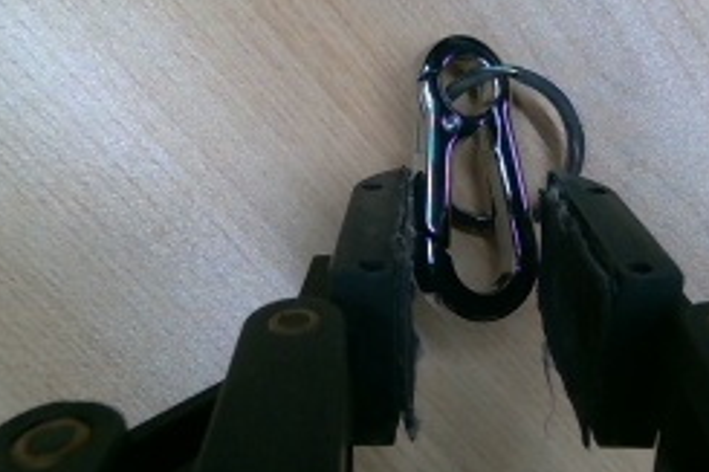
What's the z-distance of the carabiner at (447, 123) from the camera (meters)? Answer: Close to 0.093 m.
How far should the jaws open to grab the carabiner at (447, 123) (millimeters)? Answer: The carabiner at (447, 123): about 16 mm.
